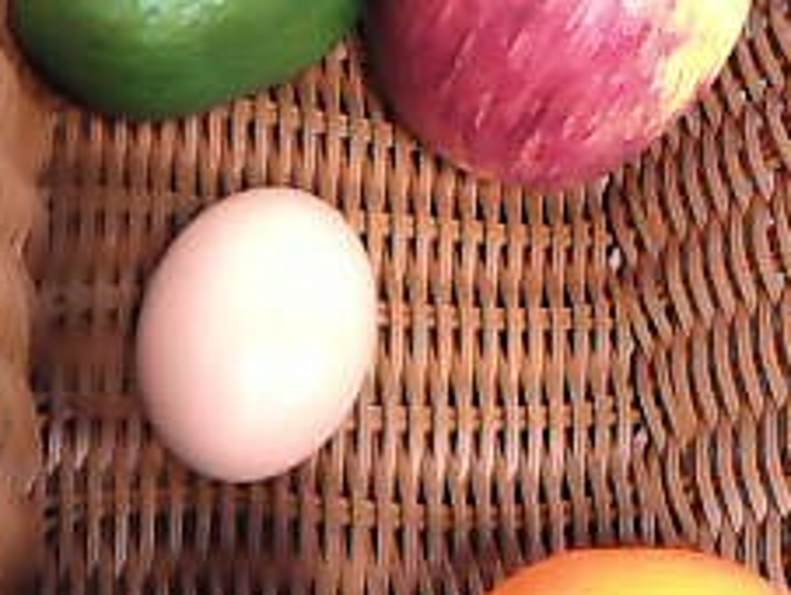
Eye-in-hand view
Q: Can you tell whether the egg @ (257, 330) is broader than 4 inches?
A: nope
